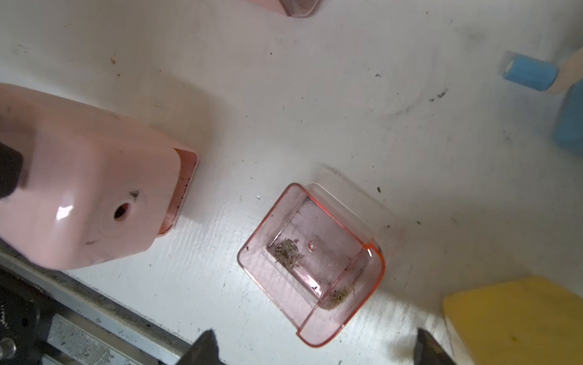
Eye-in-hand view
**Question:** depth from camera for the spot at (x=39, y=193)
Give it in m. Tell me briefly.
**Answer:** The spot at (x=39, y=193) appears at a camera distance of 0.112 meters.

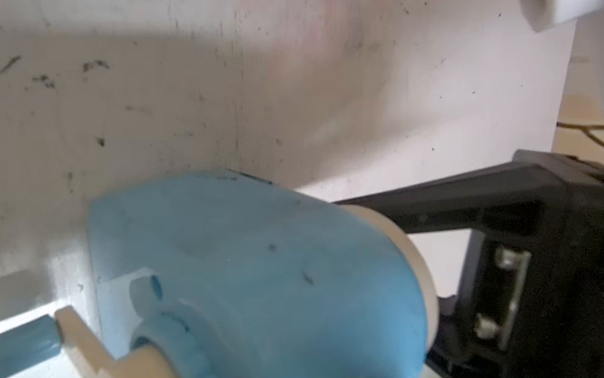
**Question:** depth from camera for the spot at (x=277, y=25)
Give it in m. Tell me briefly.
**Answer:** The spot at (x=277, y=25) appears at a camera distance of 0.155 meters.

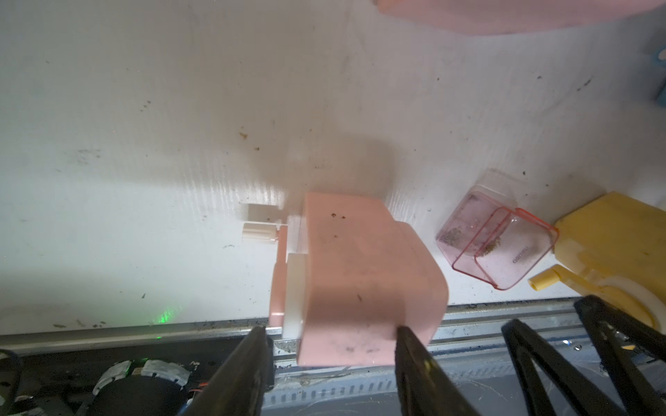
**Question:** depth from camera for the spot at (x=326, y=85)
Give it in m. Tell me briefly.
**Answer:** The spot at (x=326, y=85) appears at a camera distance of 0.120 meters.

